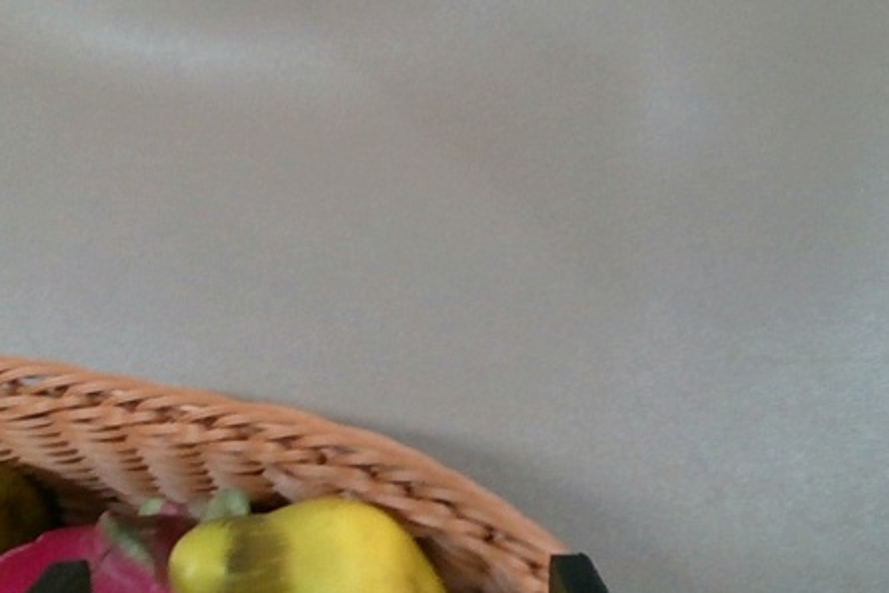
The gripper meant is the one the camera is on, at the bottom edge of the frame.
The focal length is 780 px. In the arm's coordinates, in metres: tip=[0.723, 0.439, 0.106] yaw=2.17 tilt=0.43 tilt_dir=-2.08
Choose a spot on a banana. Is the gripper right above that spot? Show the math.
Banana: pixel (343, 579)
Spot straight below the gripper: (345, 565)
Error right in the image ~ -0.001 m
Error up in the image ~ -0.003 m
Image right, in the arm's axes = (cos(yaw), sin(yaw)) = (cos(2.17), sin(2.17)) = (-0.564, 0.826)
Image up, in the arm's axes = (-sin(yaw), cos(yaw)) = (-0.826, -0.564)
Move = error right * image right + error up * image up = -0.001 * (-0.564, 0.826) + (-0.003) * (-0.826, -0.564) = (0.003, 0.001) m
Target = tip + move = (0.723, 0.439) + (0.003, 0.001) = (0.726, 0.440) m
Distance to move = sqrt(0.003**2 + 0.001**2) = 0.003 m
Lined up (within 0.02 m)? 0.003 < 0.02, so yes
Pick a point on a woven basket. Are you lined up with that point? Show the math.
Woven basket: pixel (109, 439)
Spot straight below the gripper: (345, 565)
Error right in the image ~ -0.083 m
Error up in the image ~ 0.035 m
Image right, in the arm's axes = (cos(yaw), sin(yaw)) = (cos(2.17), sin(2.17)) = (-0.564, 0.826)
Image up, in the arm's axes = (-sin(yaw), cos(yaw)) = (-0.826, -0.564)
Move = error right * image right + error up * image up = -0.083 * (-0.564, 0.826) + 0.035 * (-0.826, -0.564) = (0.018, -0.088) m
Target = tip + move = (0.723, 0.439) + (0.018, -0.088) = (0.741, 0.351) m
Distance to move = sqrt(0.018**2 + (-0.088)**2) = 0.090 m
Lined up (within 0.02 m)? 0.090 >= 0.02, so no
